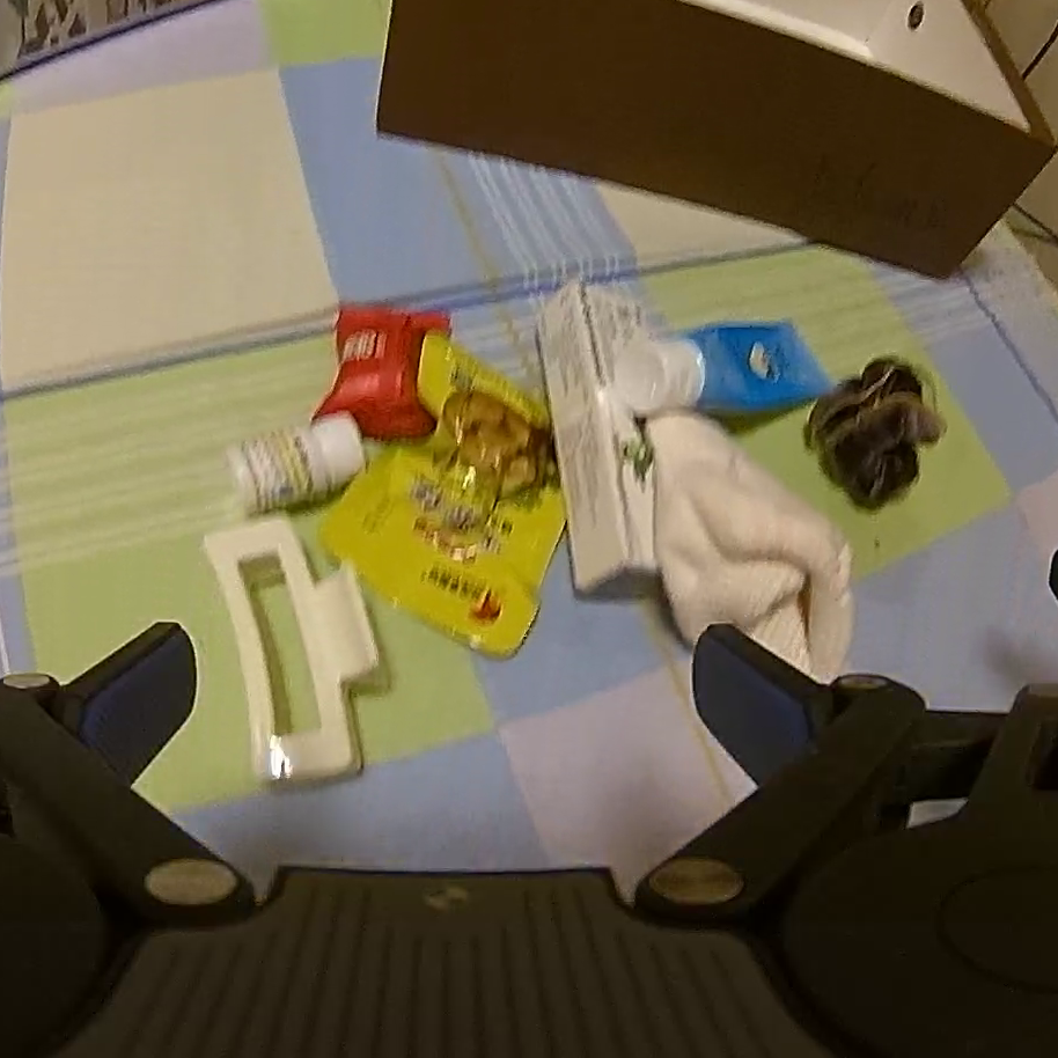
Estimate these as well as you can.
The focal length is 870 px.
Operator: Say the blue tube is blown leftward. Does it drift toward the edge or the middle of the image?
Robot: the middle
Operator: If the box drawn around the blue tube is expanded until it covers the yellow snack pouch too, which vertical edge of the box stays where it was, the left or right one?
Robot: right
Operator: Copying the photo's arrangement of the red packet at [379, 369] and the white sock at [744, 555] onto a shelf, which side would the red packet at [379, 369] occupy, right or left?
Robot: left
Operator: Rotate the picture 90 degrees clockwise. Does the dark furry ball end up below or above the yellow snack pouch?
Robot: below
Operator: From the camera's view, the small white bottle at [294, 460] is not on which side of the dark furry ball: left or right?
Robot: right
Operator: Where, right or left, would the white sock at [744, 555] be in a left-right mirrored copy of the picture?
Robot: left
